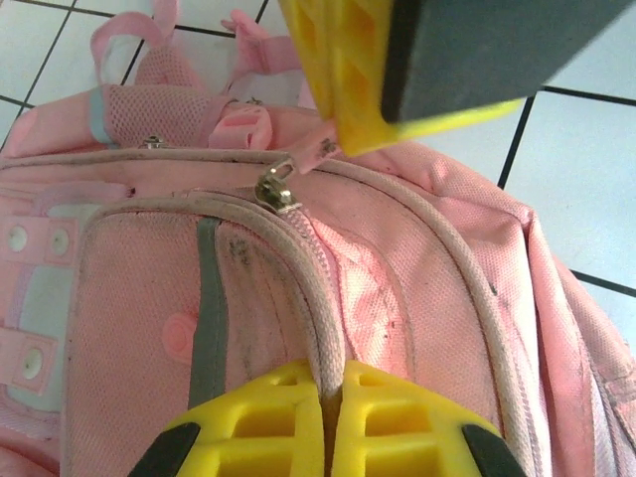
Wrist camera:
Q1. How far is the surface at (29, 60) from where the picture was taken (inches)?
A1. The camera is 14 inches from the surface at (29, 60).

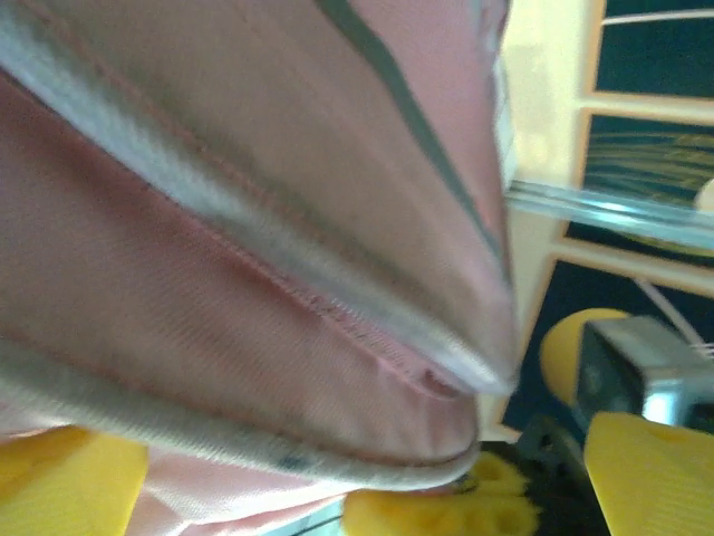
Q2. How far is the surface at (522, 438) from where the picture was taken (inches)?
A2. The camera is 8 inches from the surface at (522, 438).

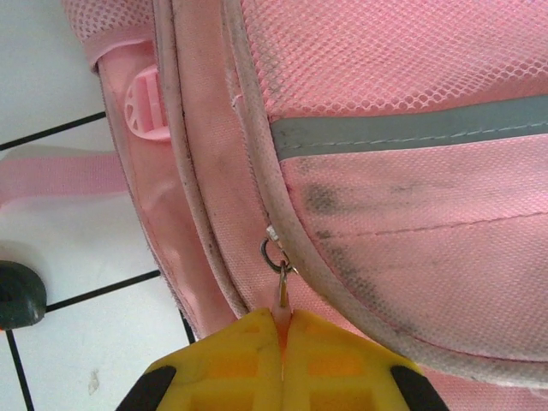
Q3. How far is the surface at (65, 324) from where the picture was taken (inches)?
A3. The camera is 8 inches from the surface at (65, 324).

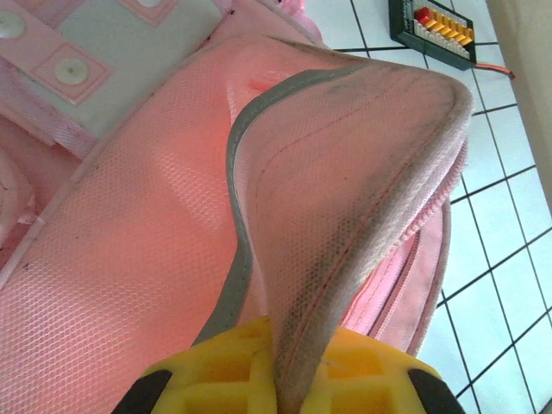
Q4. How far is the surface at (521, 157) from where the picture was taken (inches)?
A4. The camera is 20 inches from the surface at (521, 157).

